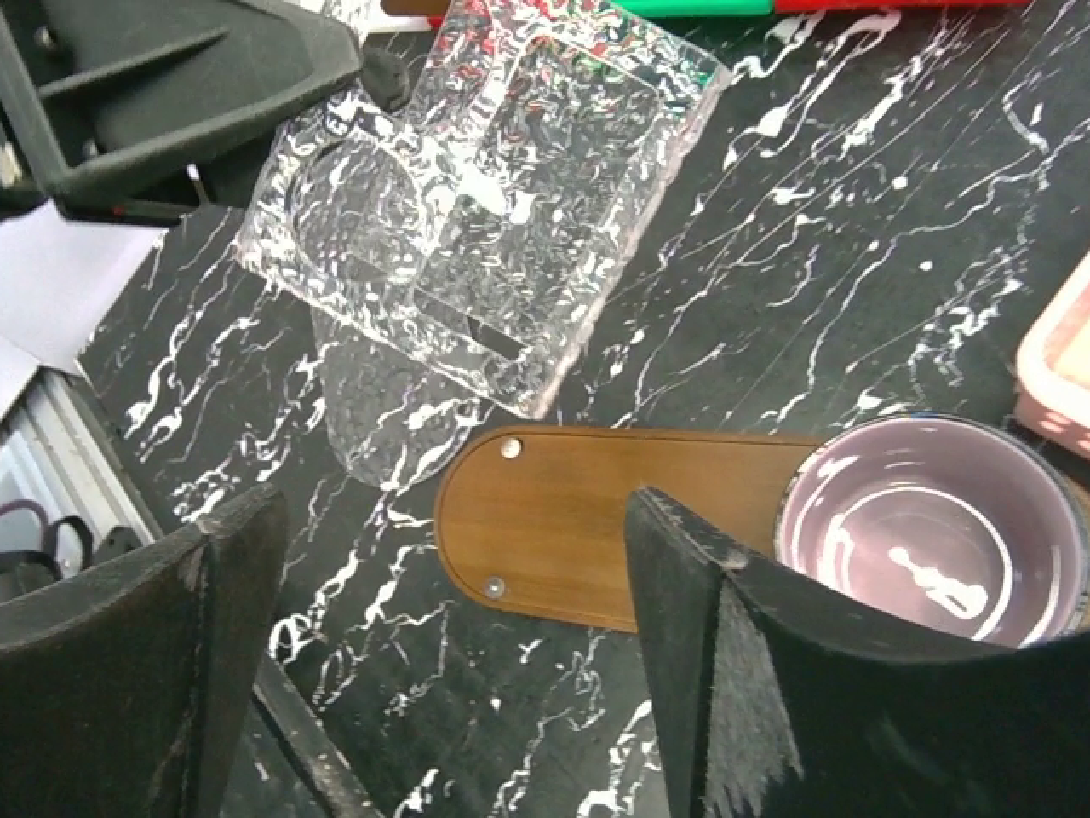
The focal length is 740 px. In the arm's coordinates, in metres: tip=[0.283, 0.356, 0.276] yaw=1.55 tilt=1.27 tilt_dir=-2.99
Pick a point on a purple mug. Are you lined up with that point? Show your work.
Purple mug: pixel (944, 534)
Going straight down, the gripper lands at: (722, 608)
Error right in the picture ≈ 0.099 m
Error up in the picture ≈ 0.020 m
Picture right, in the arm's axes = (cos(yaw), sin(yaw)) = (cos(1.55), sin(1.55)) = (0.021, 1.000)
Picture up, in the arm's axes = (-sin(yaw), cos(yaw)) = (-1.000, 0.021)
Move = error right * picture right + error up * picture up = 0.099 * (0.021, 1.000) + 0.020 * (-1.000, 0.021) = (-0.018, 0.099) m
New position = tip + move = (0.283, 0.356) + (-0.018, 0.099) = (0.265, 0.455) m
Length of the move = sqrt((-0.018)^2 + 0.099^2) = 0.101 m
Lined up (within 0.02 m)? 0.101 >= 0.02, so no
